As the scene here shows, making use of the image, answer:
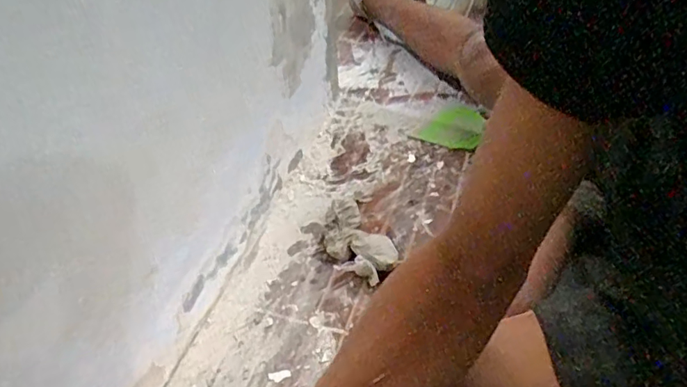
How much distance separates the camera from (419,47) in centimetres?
113.2

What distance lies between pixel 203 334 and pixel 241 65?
309 mm

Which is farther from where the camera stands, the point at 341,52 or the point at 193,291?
the point at 341,52

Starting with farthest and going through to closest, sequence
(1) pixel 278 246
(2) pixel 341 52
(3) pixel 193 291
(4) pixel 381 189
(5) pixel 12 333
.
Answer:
(2) pixel 341 52, (4) pixel 381 189, (1) pixel 278 246, (3) pixel 193 291, (5) pixel 12 333

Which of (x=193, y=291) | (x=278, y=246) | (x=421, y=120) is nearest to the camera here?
(x=193, y=291)

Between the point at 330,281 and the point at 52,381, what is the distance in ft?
1.078

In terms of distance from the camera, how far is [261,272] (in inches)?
26.12

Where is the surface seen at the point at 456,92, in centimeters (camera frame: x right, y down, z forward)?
(20.6, -18.4, 96.2)

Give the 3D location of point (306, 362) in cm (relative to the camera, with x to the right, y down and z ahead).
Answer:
(-4.0, 18.0, 56.3)

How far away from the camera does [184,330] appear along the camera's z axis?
0.566 metres

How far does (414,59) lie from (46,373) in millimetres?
861

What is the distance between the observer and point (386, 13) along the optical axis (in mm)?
1163

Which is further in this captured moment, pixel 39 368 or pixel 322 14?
pixel 322 14

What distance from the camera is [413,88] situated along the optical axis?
977 mm

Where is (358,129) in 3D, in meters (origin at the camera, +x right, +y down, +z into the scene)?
(0.025, -0.108, 0.887)

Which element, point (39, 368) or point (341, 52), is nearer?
point (39, 368)

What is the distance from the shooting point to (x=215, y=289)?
61.3 cm

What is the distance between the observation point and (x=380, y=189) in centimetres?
76.9

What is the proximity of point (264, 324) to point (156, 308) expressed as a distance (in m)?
0.137

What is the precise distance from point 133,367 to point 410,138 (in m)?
0.545

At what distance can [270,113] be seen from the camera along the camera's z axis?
0.694m

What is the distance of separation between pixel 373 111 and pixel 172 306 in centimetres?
52.2

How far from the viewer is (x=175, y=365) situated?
56.6 centimetres
